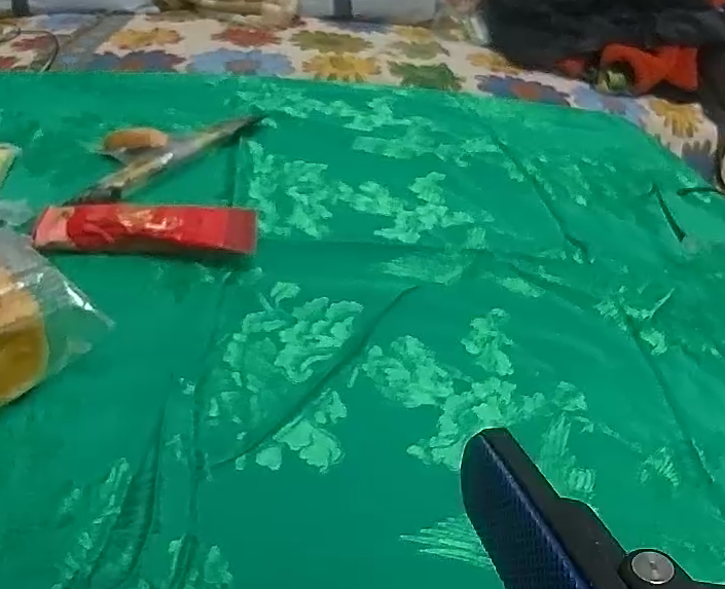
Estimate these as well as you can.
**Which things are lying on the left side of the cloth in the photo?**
A red packet, a clear plastic bag with something yellow inside, a long thin object and an orange-brown oval item

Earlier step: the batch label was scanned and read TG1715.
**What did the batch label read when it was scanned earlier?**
TG1715

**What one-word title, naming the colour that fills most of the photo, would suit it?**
Green

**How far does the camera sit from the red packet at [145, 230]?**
In this image, the depth of the red packet at [145, 230] is roughly 34.4 centimeters.

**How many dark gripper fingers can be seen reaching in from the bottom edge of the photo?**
Just one

